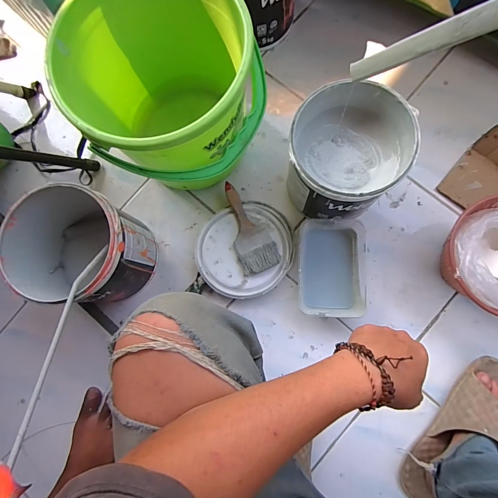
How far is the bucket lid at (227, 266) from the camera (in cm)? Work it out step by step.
Edges: (194, 249), (293, 249)
True size: about 18.4 cm
Size in pixels = 293 - 194 = 99 px
Focal length: about 320 px
Depth = focal length * true size / size in pixels = 320 * 18.4 / 99 = 59.5 cm
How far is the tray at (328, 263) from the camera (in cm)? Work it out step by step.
Edges: (331, 220), (331, 317)
True size: about 17.7 cm
Size in pixels = 317 - 220 = 97 px
Depth = focal length * true size / size in pixels = 320 * 17.7 / 97 = 58.4 cm
